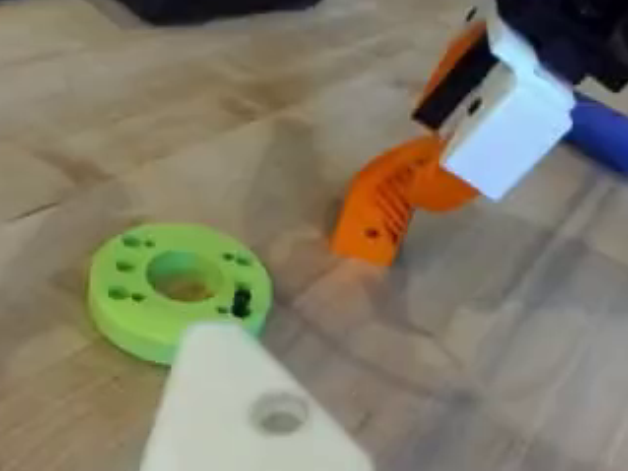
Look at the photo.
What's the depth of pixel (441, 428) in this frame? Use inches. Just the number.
14.1

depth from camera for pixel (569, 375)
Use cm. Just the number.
41.4

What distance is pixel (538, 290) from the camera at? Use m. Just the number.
0.474

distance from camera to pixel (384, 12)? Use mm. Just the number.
815

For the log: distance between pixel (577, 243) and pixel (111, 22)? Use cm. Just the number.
41.9

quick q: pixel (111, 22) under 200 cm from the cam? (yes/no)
yes

